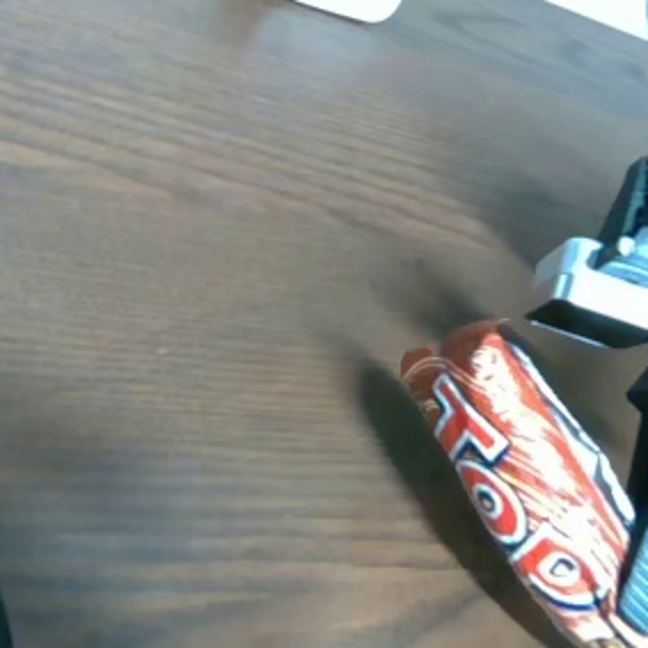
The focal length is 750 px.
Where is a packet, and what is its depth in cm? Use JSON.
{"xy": [520, 470], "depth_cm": 24.3}
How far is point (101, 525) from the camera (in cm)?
23.8
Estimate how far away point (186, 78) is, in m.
0.382
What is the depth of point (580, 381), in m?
0.396
